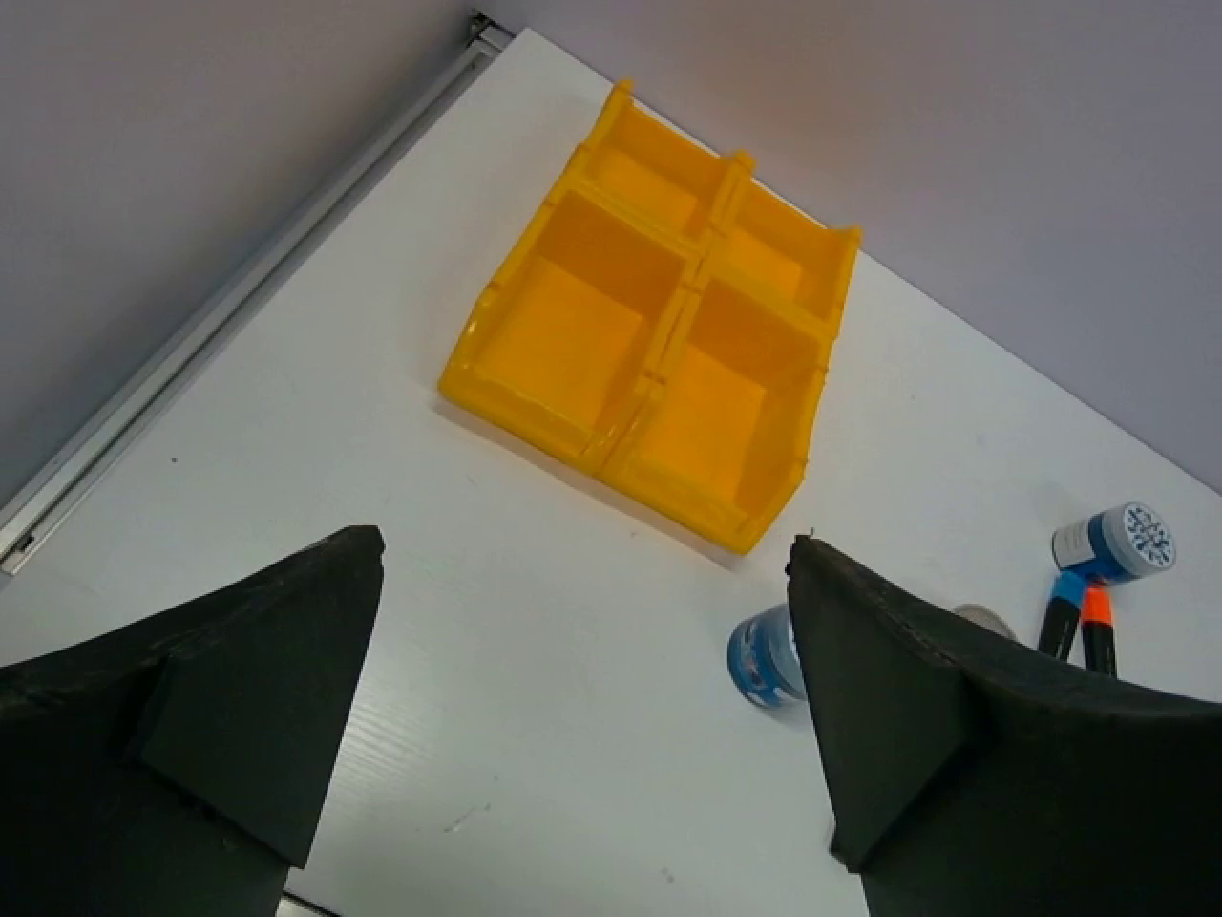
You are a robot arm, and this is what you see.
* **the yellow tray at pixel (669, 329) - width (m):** 0.24
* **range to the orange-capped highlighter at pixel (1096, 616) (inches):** 26
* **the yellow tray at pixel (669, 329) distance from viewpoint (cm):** 51
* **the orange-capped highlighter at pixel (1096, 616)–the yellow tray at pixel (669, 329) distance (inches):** 19
